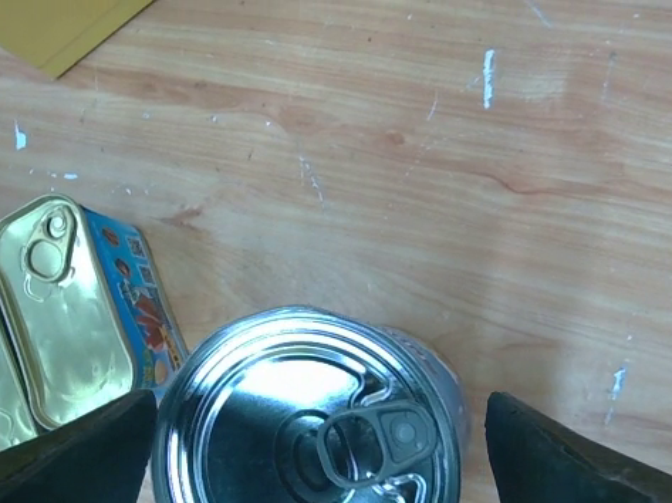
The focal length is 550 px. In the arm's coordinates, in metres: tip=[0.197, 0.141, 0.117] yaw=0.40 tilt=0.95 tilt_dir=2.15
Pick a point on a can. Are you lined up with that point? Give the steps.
Can: pixel (313, 426)
Where the gripper would land if lowered vertically: (318, 407)
Gap right in the picture ≈ -0.001 m
Gap up in the picture ≈ -0.005 m
Picture right, in the arm's axes = (cos(yaw), sin(yaw)) = (cos(0.40), sin(0.40)) = (0.921, 0.389)
Picture up, in the arm's axes = (-sin(yaw), cos(yaw)) = (-0.389, 0.921)
Move = gap right × picture right + gap up × picture up = -0.001 × (0.921, 0.389) + (-0.005) × (-0.389, 0.921) = (0.001, -0.005) m
Target = tip + move = (0.197, 0.141) + (0.001, -0.005) = (0.198, 0.136) m
Distance to move = √(0.001² + (-0.005)²) = 0.005 m
Lined up (within 0.02 m)? 0.005 < 0.02, so yes
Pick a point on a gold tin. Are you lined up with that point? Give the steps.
Gold tin: pixel (95, 334)
Where the gripper would land if lowered vertically: (318, 407)
Gap right in the picture ≈ -0.117 m
Gap up in the picture ≈ 0.024 m
Picture right, in the arm's axes = (cos(yaw), sin(yaw)) = (cos(0.40), sin(0.40)) = (0.921, 0.389)
Picture up, in the arm's axes = (-sin(yaw), cos(yaw)) = (-0.389, 0.921)
Move = gap right × picture right + gap up × picture up = -0.117 × (0.921, 0.389) + 0.024 × (-0.389, 0.921) = (-0.117, -0.023) m
Target = tip + move = (0.197, 0.141) + (-0.117, -0.023) = (0.080, 0.118) m
Distance to move = √((-0.117)² + (-0.023)²) = 0.119 m
Lined up (within 0.02 m)? 0.119 ≥ 0.02, so no
